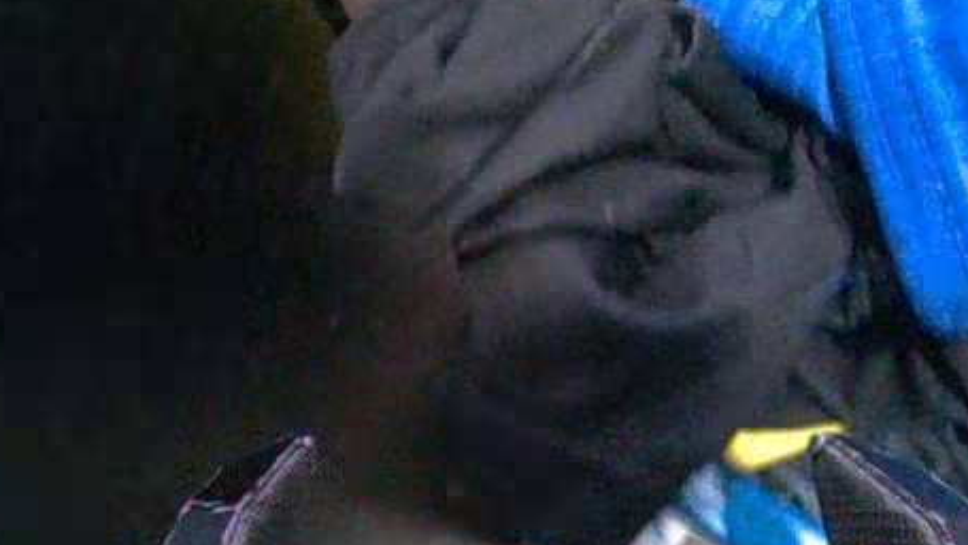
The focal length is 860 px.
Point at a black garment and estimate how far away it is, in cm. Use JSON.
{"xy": [643, 226], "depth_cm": 17.4}
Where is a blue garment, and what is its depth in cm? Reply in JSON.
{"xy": [945, 18], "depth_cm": 14.6}
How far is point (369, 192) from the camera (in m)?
0.180
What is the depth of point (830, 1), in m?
0.160
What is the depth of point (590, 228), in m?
0.171
